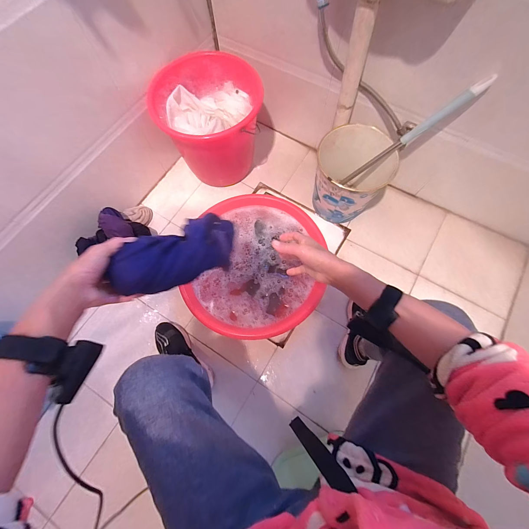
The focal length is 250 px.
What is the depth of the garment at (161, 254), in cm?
39.8
